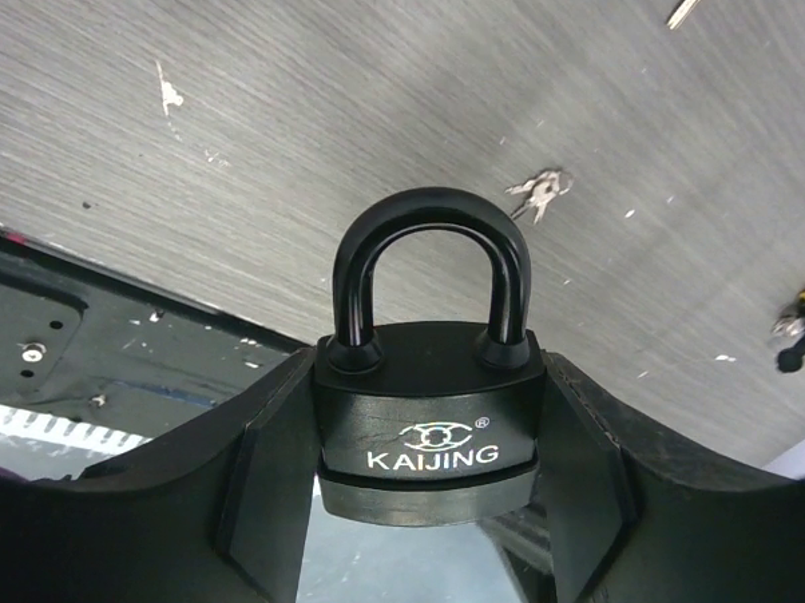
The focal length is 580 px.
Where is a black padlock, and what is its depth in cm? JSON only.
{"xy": [425, 385], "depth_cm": 12.5}
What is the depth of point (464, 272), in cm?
37.2
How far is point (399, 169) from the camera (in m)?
0.311
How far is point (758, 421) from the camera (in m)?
0.639
